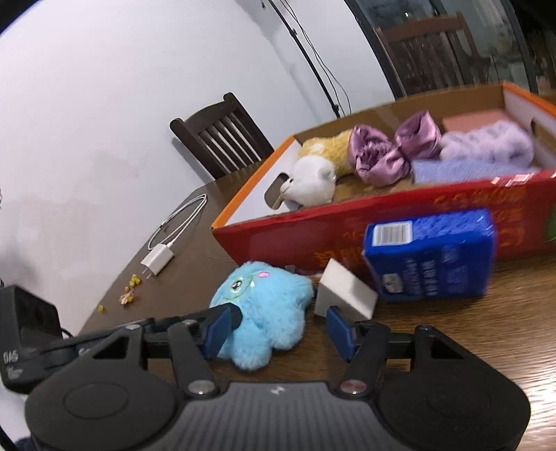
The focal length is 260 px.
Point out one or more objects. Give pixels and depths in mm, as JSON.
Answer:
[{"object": "box", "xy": [381, 217], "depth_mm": 146}, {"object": "blue carton", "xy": [434, 256], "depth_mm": 116}, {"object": "white foam wedge", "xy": [343, 295], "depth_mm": 156}, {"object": "plush", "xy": [267, 308], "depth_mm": 174}]

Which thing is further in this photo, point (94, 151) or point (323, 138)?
point (94, 151)

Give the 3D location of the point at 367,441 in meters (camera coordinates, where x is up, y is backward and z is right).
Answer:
(-0.037, -0.038, 0.017)

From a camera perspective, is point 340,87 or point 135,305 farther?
point 340,87

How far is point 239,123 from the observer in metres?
0.975

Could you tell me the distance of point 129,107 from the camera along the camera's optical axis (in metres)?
0.611

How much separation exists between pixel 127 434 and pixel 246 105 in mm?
1295

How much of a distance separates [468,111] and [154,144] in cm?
80.4

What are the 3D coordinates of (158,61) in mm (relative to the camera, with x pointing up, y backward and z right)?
(705, -687, -446)

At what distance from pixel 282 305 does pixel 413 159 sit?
205mm

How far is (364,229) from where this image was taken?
0.519ft

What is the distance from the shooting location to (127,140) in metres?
0.613

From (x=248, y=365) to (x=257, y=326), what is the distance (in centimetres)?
2.8

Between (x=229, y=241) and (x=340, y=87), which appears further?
(x=340, y=87)

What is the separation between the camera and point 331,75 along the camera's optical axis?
4.628 feet

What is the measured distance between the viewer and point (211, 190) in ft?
2.205

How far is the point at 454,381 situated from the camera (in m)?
0.050

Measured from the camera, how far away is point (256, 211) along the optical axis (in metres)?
0.270
